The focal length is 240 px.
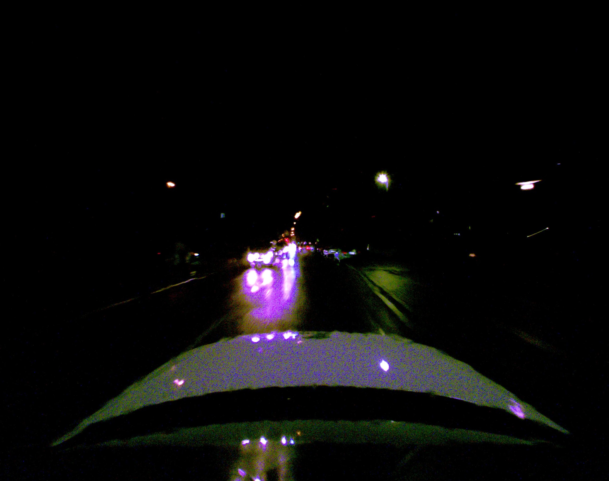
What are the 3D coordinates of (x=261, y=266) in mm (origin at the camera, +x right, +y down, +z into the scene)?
(-3131, 1871, 17375)

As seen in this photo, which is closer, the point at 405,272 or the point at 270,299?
the point at 270,299

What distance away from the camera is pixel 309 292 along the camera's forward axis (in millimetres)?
7533

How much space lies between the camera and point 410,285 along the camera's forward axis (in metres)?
8.40

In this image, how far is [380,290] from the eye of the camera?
24.7 feet

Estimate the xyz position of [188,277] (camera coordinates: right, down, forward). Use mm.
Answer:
(-5615, 1737, 11585)

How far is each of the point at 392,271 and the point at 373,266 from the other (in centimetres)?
387

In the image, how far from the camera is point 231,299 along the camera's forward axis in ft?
22.7

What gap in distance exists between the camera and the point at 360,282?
372 inches

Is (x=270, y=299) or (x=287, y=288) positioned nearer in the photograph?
(x=270, y=299)

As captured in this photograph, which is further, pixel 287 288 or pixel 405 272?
pixel 405 272

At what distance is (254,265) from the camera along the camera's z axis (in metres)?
17.3

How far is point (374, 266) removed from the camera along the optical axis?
17707 millimetres

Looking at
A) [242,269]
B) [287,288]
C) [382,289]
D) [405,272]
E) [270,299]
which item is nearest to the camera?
[270,299]

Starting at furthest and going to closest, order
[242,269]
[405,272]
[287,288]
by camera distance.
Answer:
[242,269], [405,272], [287,288]

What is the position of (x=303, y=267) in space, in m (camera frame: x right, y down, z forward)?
(-0.05, 1.82, 16.32)

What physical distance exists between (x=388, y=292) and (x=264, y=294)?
3.79 meters

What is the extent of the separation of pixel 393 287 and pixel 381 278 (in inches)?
94.4

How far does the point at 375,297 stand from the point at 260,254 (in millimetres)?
12039

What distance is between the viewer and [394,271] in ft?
42.1

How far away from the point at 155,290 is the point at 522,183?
1939cm

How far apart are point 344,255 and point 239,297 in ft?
50.3

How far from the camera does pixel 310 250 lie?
65496mm
